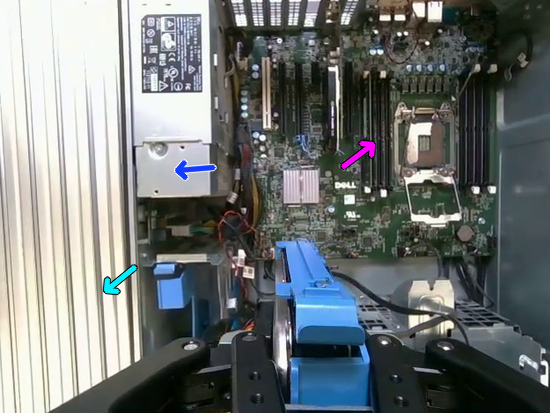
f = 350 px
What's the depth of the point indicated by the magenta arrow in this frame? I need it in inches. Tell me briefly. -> Roughly 17.2in.
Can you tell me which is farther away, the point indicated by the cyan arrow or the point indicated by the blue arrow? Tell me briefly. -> It's the point indicated by the cyan arrow.
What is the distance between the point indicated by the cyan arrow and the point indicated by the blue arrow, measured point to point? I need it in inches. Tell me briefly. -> It's about 10.5in.
